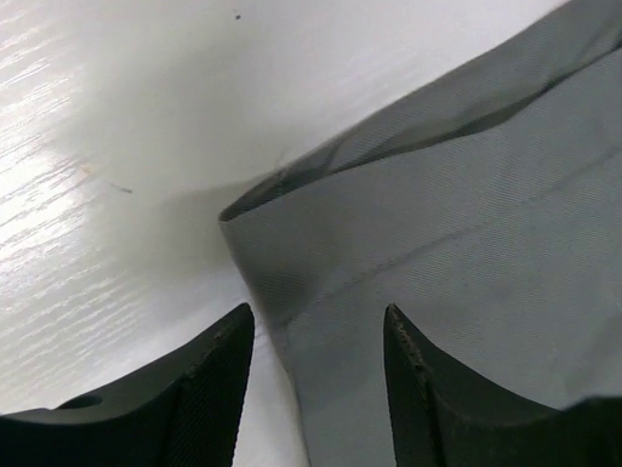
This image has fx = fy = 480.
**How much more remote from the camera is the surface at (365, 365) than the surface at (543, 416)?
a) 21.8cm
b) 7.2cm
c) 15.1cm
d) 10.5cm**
c

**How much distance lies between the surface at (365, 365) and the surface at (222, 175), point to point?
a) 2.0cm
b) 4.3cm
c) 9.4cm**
c

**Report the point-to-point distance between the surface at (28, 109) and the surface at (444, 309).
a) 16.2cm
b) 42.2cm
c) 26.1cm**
a

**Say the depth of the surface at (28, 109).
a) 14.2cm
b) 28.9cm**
a

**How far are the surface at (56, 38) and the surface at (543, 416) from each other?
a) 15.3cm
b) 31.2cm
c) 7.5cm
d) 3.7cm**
a

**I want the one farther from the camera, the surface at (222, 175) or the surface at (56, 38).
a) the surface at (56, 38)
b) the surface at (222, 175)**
b

